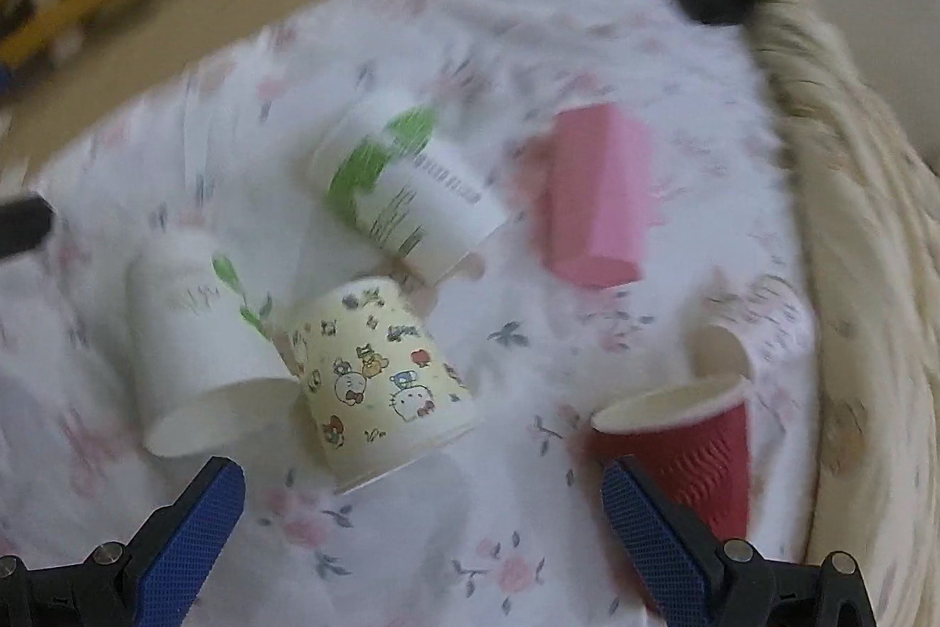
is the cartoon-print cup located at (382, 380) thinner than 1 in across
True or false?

false

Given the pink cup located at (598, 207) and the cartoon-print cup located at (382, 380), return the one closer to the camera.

the cartoon-print cup

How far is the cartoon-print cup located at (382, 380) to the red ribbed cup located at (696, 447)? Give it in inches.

~5.4 in

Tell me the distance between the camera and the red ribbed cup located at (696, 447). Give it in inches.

~6.2 in

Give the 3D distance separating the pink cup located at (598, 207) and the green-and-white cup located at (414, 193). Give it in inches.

~3.9 in

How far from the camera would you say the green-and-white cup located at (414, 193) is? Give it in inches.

~7.1 in

